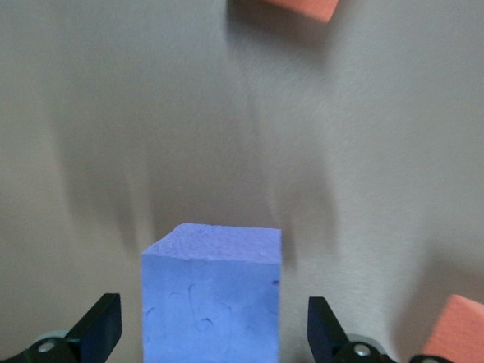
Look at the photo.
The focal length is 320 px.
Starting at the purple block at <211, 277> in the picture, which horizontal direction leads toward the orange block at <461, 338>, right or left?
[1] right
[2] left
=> [1]
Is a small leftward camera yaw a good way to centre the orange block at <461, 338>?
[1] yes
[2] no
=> [2]
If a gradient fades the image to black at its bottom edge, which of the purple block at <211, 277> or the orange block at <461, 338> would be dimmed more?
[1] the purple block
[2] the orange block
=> [2]
